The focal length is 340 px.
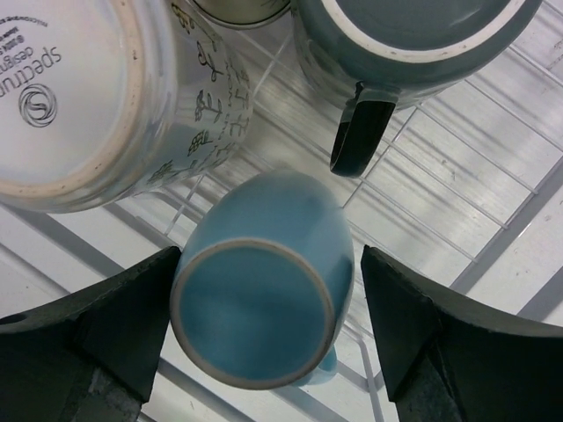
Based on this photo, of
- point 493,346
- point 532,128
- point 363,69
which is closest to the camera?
point 493,346

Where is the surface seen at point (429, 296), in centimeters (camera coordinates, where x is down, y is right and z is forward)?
(2.3, 3.9, 9.3)

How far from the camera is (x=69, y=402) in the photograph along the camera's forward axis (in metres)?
0.079

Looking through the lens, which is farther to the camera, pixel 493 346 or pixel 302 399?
pixel 302 399

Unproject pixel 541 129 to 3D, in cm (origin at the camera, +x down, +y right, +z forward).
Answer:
(-5.8, 17.5, 23.3)

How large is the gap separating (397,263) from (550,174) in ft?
0.610

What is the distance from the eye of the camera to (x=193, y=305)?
120mm

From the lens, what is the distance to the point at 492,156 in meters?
0.240

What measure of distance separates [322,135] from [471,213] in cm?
12.2

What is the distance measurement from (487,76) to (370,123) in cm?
15.6

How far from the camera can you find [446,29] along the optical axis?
109mm

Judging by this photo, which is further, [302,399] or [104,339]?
[302,399]

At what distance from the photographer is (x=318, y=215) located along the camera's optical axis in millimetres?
146

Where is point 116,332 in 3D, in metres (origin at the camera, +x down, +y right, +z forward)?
(0.034, -0.049, 0.098)

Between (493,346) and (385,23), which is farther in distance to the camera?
(385,23)

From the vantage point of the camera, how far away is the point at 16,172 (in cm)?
10.0

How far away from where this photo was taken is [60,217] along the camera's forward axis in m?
0.279

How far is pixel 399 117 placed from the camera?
0.239 m

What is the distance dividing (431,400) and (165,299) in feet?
0.318

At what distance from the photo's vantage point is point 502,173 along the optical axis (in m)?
0.241

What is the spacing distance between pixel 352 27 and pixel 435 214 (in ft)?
0.581

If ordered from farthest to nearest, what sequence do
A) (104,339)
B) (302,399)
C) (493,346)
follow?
(302,399) → (104,339) → (493,346)

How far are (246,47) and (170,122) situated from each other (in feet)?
0.548
